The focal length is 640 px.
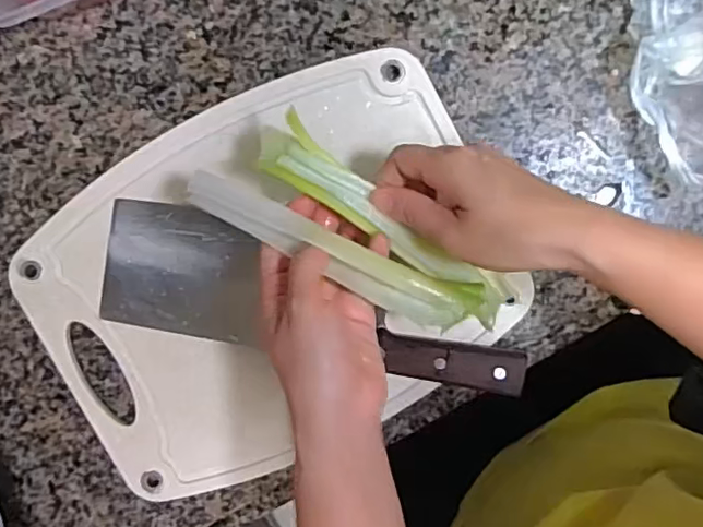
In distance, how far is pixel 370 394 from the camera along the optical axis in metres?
0.36

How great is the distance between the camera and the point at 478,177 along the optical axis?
353 mm

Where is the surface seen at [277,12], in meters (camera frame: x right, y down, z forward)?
(-0.053, -0.182, 0.461)

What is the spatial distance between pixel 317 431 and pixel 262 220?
0.13 metres

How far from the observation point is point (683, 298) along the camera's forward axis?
1.065ft

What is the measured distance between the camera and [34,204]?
18.89 inches

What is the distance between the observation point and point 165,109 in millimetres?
469

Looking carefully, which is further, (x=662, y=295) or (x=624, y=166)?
(x=624, y=166)

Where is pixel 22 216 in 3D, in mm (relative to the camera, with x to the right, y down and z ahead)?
(-249, -36, 481)

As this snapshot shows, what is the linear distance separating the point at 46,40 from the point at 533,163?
0.37 m

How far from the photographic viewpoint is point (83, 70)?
1.530ft

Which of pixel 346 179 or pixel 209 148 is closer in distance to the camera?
pixel 346 179

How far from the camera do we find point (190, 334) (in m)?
0.47

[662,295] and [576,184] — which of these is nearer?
[662,295]

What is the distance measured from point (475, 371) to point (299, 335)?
0.16 meters

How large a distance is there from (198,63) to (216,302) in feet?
0.58

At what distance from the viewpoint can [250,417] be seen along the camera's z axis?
48.9 cm

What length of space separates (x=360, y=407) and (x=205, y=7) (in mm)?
307

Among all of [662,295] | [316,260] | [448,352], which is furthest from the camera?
[448,352]

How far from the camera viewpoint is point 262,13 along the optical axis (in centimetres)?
46.0

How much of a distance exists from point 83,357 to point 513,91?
0.38 m

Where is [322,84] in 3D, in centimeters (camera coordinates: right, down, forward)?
(-2.1, -13.0, 46.2)

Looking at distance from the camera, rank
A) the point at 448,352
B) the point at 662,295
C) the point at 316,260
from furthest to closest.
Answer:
1. the point at 448,352
2. the point at 316,260
3. the point at 662,295
